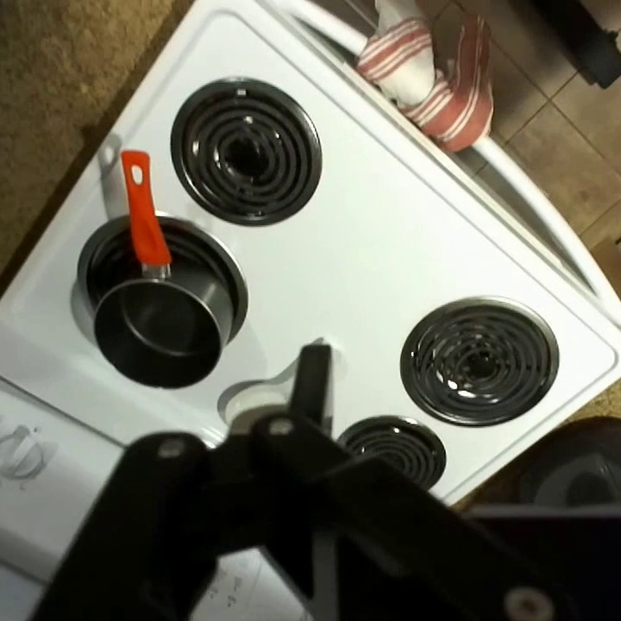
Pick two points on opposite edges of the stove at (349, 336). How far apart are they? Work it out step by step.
Physical size: about 76.2 cm
Opposite edges: (91, 160), (519, 452)
Apparent size = sqrt((519 - 91)^2 + (452 - 160)^2) = 518 px
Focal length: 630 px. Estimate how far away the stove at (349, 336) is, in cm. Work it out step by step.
Depth = focal length * physical size / apparent size = 630 * 76.2 / 518 = 92.7 cm
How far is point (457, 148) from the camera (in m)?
0.828
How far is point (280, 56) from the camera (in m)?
0.728
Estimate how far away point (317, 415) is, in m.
0.129
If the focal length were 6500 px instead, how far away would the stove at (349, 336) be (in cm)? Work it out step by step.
Depth = focal length * physical size / apparent size = 6500 * 76.2 / 518 = 956.2 cm
